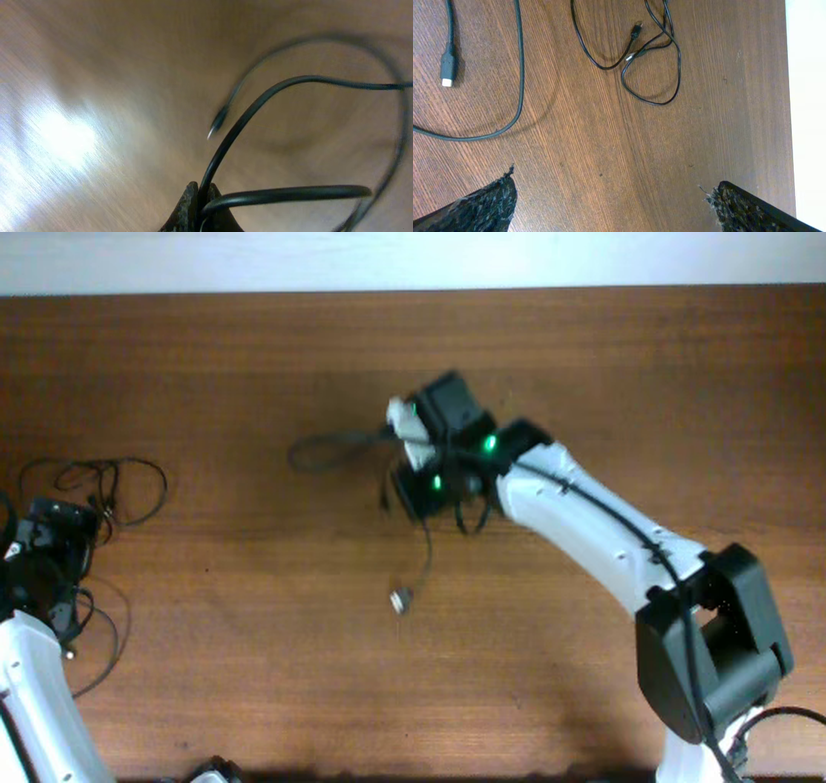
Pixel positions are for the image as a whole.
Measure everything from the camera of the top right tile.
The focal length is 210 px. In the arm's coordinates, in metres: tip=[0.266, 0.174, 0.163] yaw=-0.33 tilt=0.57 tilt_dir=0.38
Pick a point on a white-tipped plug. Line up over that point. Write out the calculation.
White-tipped plug: pixel (448, 64)
Spot straight below the gripper: (555, 131)
Gap right in the picture ≈ -0.098 m
Gap up in the picture ≈ 0.070 m
Picture right, in the arm's axes = (cos(yaw), sin(yaw)) = (cos(-0.33), sin(-0.33)) = (0.946, -0.324)
Picture up, in the arm's axes = (-sin(yaw), cos(yaw)) = (0.324, 0.946)
Move = gap right * picture right + gap up * picture up = -0.098 * (0.946, -0.324) + 0.070 * (0.324, 0.946) = (-0.070, 0.098) m
Goal = tip + move = (0.266, 0.174) + (-0.070, 0.098) = (0.196, 0.272) m
Length of the move = sqrt((-0.070)^2 + 0.098^2) = 0.120 m
Lined up before moving (within 0.02 m)? 0.120 >= 0.02, so no
